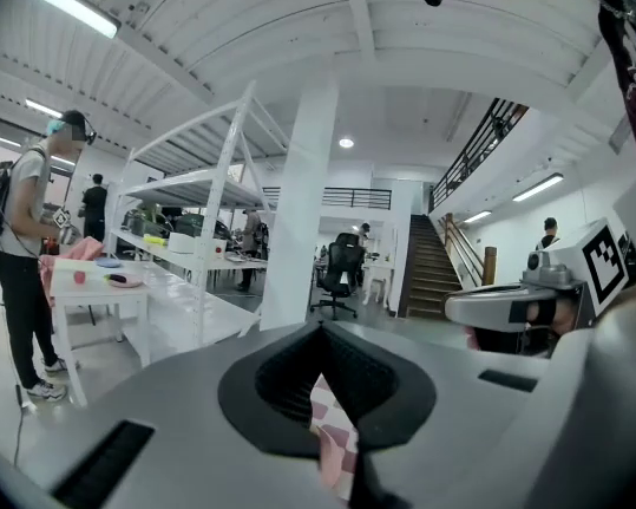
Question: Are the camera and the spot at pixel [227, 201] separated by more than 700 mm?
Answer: yes

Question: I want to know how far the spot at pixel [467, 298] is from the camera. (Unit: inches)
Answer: approximately 5.2 in

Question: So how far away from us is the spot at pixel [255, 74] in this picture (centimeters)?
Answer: approximately 128.9 cm

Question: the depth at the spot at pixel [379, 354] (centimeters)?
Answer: approximately 6.8 cm

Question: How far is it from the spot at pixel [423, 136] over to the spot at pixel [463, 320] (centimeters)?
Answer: approximately 689.0 cm

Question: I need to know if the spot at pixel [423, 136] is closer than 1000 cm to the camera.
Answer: yes

